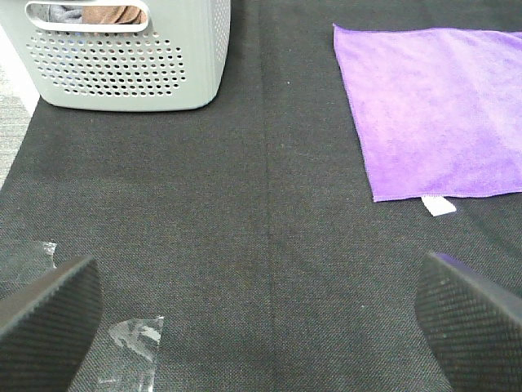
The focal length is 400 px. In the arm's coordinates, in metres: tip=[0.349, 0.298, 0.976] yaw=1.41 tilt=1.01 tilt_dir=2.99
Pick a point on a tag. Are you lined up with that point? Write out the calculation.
Tag: at (439, 206)
Going straight down, the gripper lands: below the image
Gap right in the image ≈ 0.183 m
Gap up in the image ≈ 0.175 m
Image right, in the arm's axes = (cos(yaw), sin(yaw)) = (cos(1.41), sin(1.41)) = (0.160, 0.987)
Image up, in the arm's axes = (-sin(yaw), cos(yaw)) = (-0.987, 0.160)
Move = gap right × image right + gap up × image up = 0.183 × (0.160, 0.987) + 0.175 × (-0.987, 0.160) = (-0.143, 0.209) m
New position = tip + move = (0.349, 0.298) + (-0.143, 0.209) = (0.206, 0.507) m
Distance to move = √((-0.143)² + 0.209²) = 0.253 m
Lined up (within 0.02 m)? 0.253 ≥ 0.02, so no
